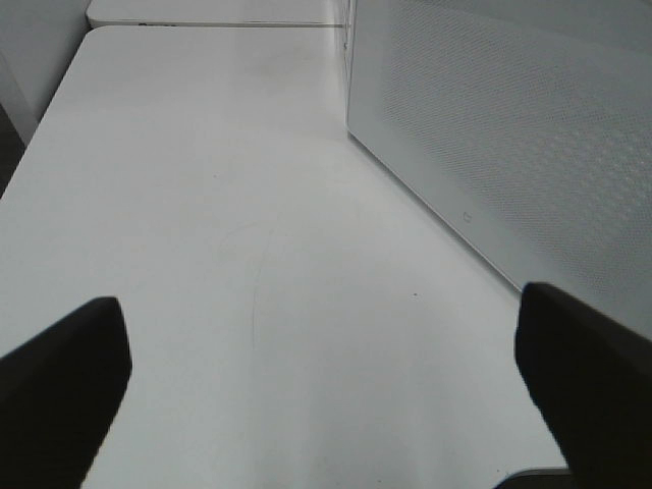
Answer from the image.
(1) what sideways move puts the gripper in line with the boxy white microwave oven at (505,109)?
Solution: right 12.9 centimetres
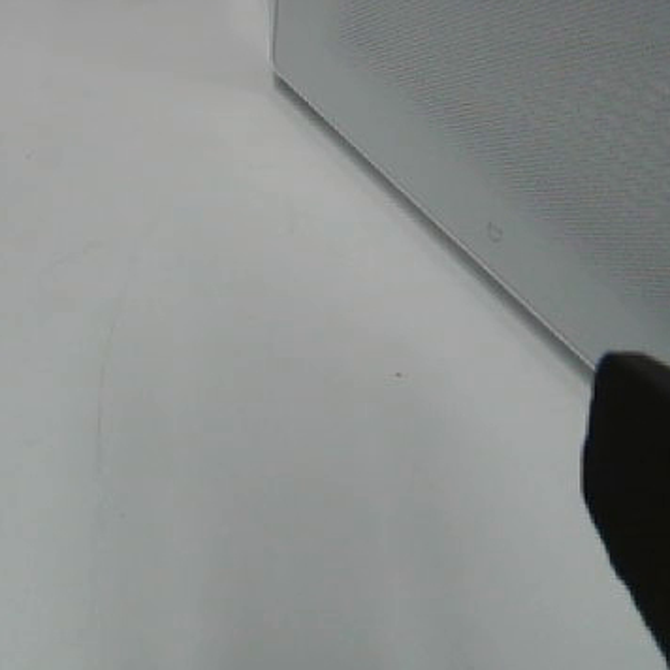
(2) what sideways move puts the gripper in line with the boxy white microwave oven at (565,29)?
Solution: right 12.8 centimetres
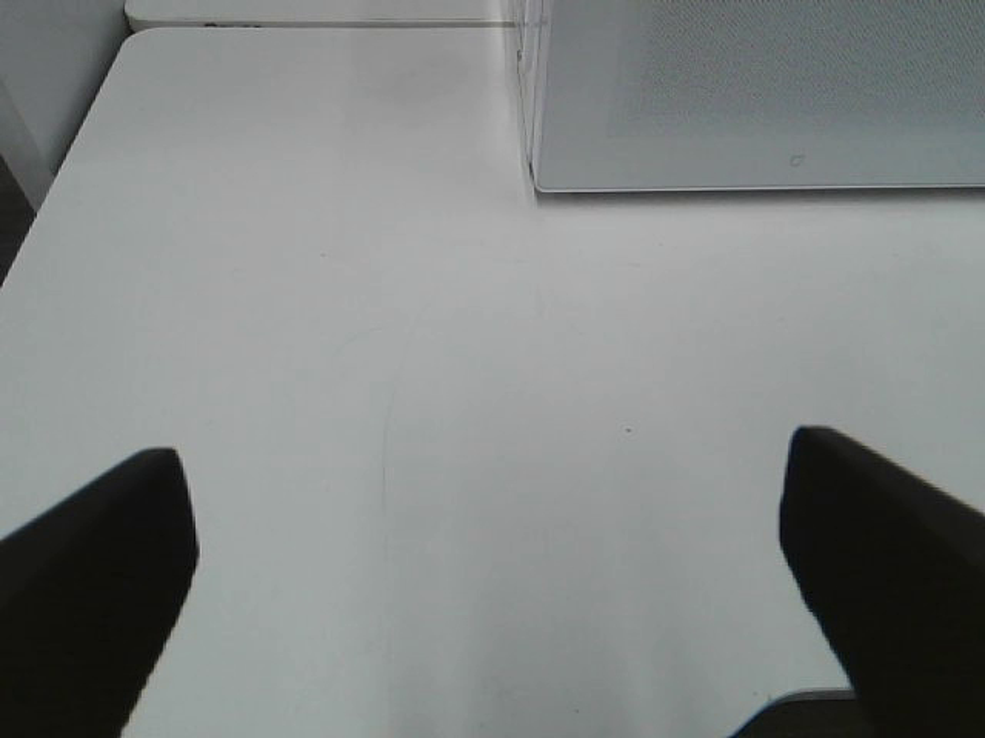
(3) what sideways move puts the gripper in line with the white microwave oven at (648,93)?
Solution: right 10.2 centimetres
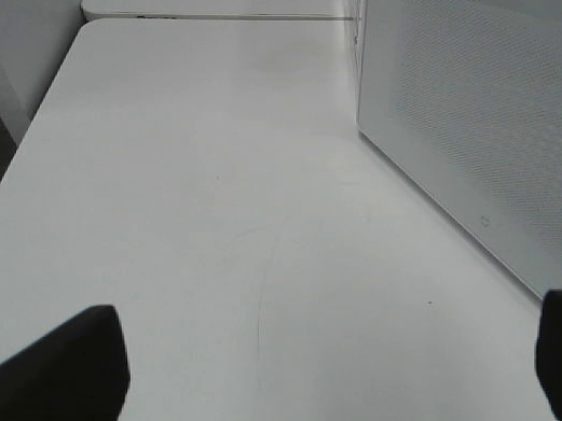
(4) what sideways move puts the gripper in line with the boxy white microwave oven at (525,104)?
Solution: right 12.8 centimetres
